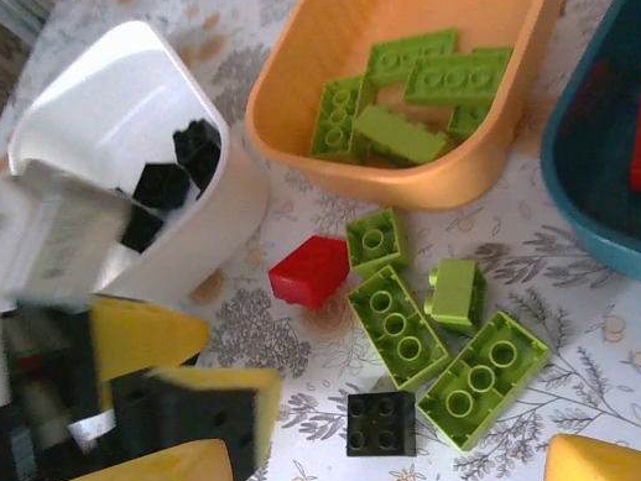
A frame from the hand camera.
<question>The teal tray at [602, 156] is the destination. Which way should the orange tray at [354, 38] be pushed: left or right?</question>
<answer>Right</answer>
<question>Does a 400 millimeters forward stroke of the gripper carry the fingertips past the teal tray at [602, 156]?</question>
<answer>Yes</answer>
<question>Which way does the teal tray at [602, 156] have to go in the picture to reach the orange tray at [354, 38]? Up or down?</question>
<answer>Up</answer>
